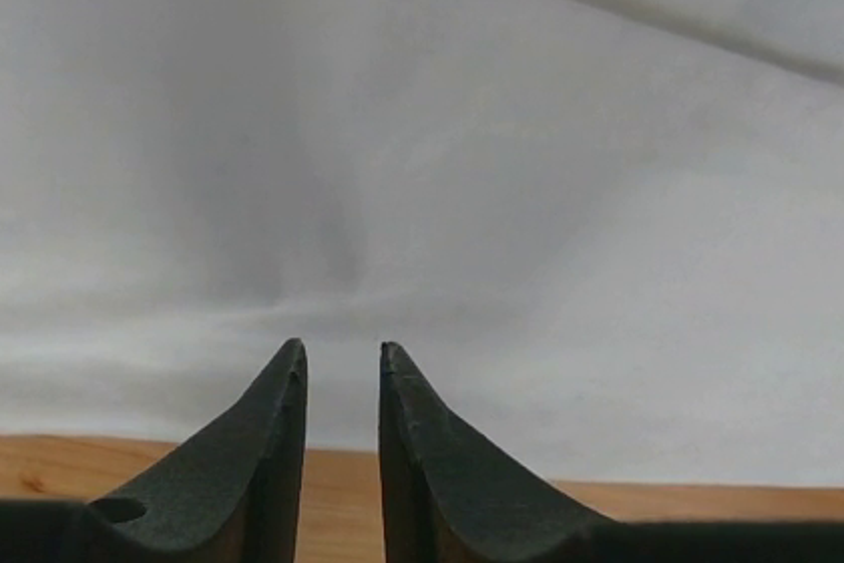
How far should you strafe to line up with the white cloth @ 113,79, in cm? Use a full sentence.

In the left-right direction, the white cloth @ 113,79 is displaced from the claw by 3.3 centimetres left.

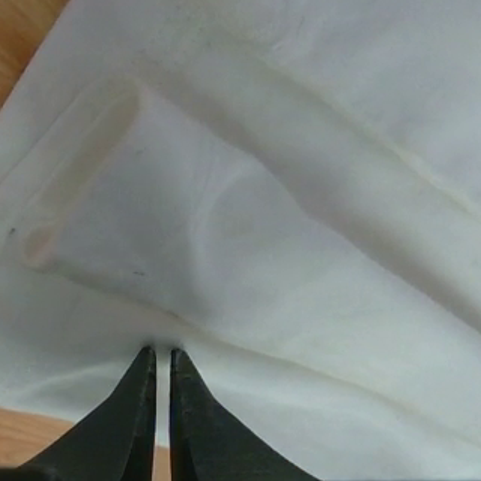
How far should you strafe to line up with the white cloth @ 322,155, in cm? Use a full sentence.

In the left-right direction, the white cloth @ 322,155 is displaced from the claw by 3.4 centimetres right.

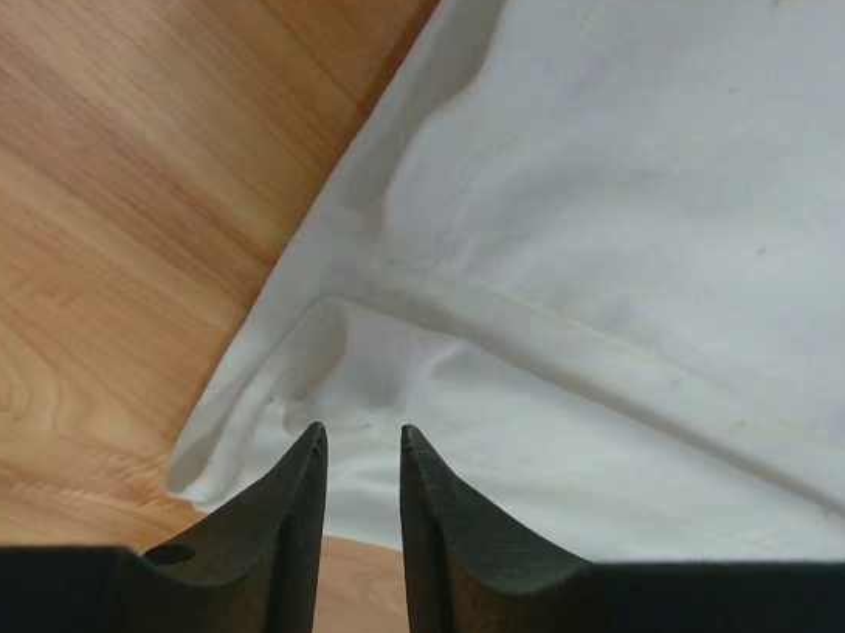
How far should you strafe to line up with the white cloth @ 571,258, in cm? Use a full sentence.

In the left-right direction, the white cloth @ 571,258 is displaced from the claw by 5.1 centimetres right.

